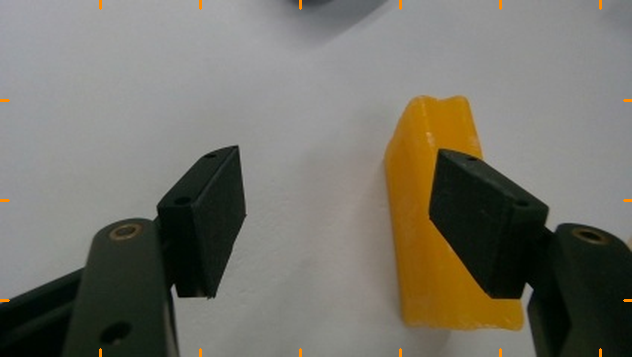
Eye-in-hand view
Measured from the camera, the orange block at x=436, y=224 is 0.107 metres away.
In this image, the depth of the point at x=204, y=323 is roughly 0.173 metres.
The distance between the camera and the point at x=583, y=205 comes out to 0.216 metres.
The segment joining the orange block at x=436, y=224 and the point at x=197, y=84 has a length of 0.199 metres.
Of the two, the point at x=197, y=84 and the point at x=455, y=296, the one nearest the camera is the point at x=455, y=296.
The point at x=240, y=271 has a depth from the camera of 0.185 metres.
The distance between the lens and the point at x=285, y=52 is 0.253 metres.
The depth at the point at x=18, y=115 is 0.216 metres.
